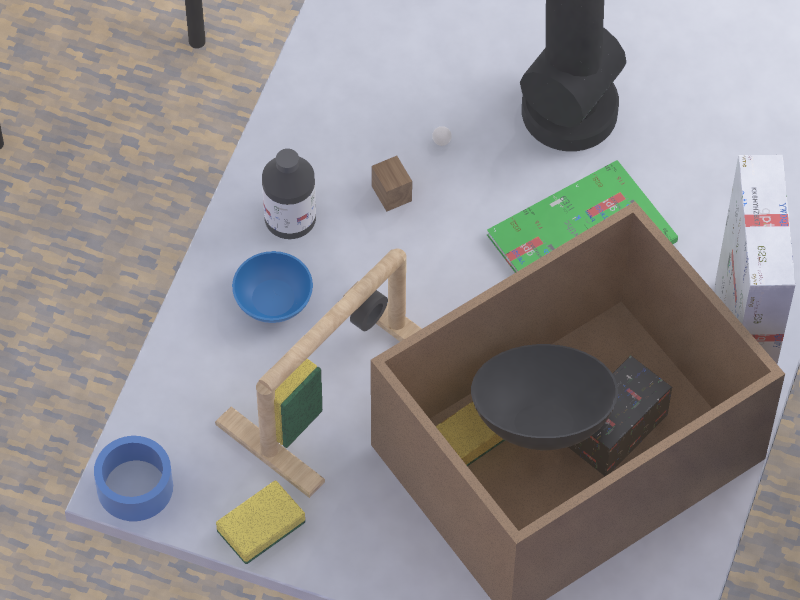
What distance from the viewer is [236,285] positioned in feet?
12.791

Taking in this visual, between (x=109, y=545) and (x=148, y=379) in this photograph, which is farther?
(x=109, y=545)

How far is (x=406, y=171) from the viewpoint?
3.963 metres

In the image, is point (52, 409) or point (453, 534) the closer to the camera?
point (453, 534)

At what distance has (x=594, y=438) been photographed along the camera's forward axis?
12.237 feet

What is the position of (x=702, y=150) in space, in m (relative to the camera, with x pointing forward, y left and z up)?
(4.041, -0.407, 0.201)

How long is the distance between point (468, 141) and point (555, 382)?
43.4 centimetres

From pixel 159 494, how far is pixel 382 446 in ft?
0.938

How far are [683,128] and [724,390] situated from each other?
45.1 centimetres

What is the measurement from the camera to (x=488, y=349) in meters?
3.776

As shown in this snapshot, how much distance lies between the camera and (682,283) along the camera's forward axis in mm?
3711

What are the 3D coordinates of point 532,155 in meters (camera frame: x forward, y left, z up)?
(4.036, -0.178, 0.194)

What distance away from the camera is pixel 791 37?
4.138 metres

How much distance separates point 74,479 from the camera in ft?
14.945

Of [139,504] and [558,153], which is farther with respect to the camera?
[558,153]

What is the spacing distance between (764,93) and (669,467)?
700mm

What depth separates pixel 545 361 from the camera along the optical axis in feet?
12.375
